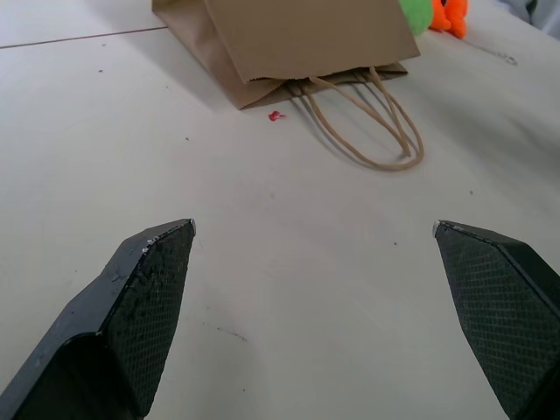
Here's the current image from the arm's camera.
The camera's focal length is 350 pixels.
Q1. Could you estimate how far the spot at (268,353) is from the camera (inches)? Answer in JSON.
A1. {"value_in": 5.5}

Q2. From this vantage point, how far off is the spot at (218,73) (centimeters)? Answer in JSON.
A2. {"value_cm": 24.7}

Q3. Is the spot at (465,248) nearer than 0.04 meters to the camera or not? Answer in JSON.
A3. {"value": false}

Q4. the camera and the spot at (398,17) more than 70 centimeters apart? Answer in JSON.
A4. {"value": false}

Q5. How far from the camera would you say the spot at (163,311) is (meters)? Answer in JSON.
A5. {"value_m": 0.077}

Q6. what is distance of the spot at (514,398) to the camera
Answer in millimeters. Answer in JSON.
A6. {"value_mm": 67}

